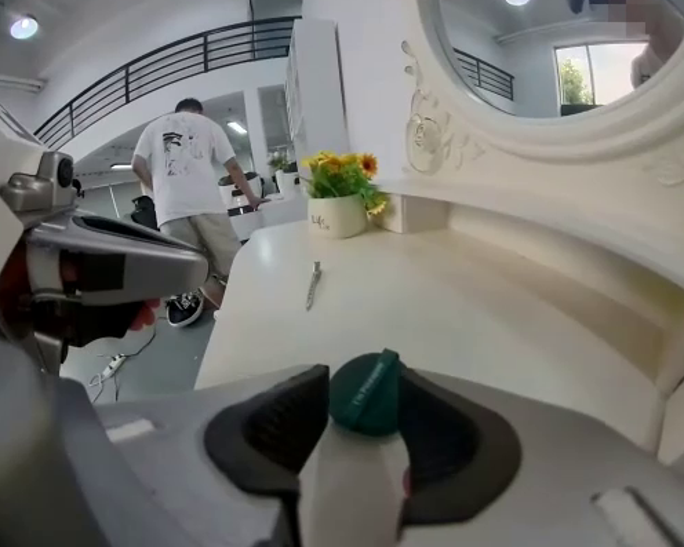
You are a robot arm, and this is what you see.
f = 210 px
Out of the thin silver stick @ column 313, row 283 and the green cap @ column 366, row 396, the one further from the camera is the thin silver stick.
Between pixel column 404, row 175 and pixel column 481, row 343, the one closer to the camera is pixel column 481, row 343.
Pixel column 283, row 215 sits 124.6 cm from the camera.
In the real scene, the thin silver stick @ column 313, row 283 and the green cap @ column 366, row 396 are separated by 16.2 cm, point to point.
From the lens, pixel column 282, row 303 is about 22.3 cm away.
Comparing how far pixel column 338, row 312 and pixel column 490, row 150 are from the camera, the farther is pixel column 490, row 150.
